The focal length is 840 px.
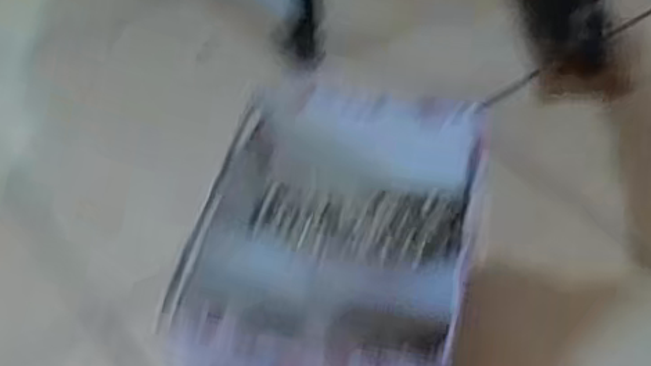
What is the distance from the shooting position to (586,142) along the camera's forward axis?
32.16 inches

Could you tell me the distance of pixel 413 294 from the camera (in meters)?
0.627

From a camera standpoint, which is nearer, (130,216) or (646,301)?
(646,301)

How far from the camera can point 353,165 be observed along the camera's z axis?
0.747 m

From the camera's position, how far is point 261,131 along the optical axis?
743 millimetres

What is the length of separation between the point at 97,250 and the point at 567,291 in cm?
53.9

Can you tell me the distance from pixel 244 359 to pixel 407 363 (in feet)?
0.393

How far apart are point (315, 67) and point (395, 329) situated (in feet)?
1.263

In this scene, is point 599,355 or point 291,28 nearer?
point 599,355

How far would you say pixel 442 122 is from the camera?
28.63 inches

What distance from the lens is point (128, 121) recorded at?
3.477 ft

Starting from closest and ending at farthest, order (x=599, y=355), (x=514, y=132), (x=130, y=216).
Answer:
(x=599, y=355) < (x=514, y=132) < (x=130, y=216)

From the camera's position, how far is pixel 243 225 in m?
0.729

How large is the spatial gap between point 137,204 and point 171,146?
9.1cm

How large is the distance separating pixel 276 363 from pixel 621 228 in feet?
1.128

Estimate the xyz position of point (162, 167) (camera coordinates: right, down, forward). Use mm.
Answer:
(-196, -19, 1033)

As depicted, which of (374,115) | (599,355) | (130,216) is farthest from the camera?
(130,216)

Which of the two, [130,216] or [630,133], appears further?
[130,216]

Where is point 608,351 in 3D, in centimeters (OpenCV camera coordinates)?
(22.8, 13.5, 65.9)

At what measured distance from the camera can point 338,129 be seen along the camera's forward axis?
736 mm

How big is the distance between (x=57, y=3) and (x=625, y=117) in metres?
0.784

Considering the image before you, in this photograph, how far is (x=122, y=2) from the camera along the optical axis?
1.208 m

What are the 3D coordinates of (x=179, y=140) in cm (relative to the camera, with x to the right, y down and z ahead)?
(-18.1, -5.2, 106.2)
